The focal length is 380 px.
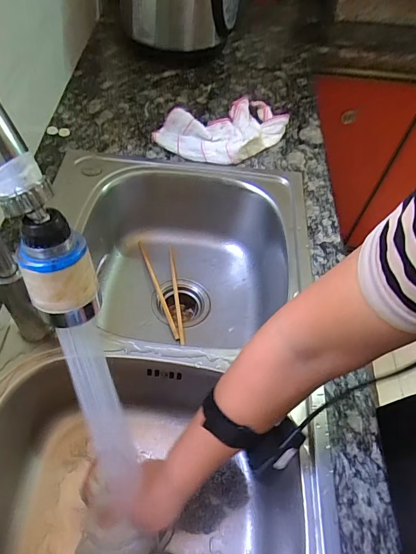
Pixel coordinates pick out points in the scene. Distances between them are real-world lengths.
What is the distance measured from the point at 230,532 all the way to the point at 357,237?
128.9cm

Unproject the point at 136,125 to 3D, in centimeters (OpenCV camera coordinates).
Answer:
(-14.5, -27.8, 78.9)

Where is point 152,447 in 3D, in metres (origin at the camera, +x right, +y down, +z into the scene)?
(-0.083, 0.257, 0.522)

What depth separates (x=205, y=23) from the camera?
34.95 inches

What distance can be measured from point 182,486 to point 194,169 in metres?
0.53

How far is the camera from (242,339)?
0.66 meters

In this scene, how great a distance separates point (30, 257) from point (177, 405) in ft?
1.35

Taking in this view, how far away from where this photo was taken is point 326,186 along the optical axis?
0.72 m

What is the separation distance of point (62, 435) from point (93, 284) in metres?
0.39

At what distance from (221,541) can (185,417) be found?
173mm

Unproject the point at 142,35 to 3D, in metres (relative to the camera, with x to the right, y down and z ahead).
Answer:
(-0.146, -0.492, 0.904)

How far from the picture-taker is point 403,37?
1175 millimetres

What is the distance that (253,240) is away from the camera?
77.2cm

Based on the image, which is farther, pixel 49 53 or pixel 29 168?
pixel 49 53

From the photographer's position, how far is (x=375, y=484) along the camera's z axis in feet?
1.29

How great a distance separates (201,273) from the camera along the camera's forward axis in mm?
754

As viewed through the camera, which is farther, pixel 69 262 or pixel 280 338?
pixel 280 338

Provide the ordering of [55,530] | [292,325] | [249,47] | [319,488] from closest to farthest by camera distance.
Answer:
[292,325] < [319,488] < [55,530] < [249,47]

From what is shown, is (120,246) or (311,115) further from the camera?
(311,115)

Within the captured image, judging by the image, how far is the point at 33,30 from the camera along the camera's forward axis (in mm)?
1002

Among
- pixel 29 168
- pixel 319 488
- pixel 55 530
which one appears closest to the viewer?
pixel 29 168

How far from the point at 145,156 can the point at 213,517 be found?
617 millimetres

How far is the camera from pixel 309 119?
0.86 meters
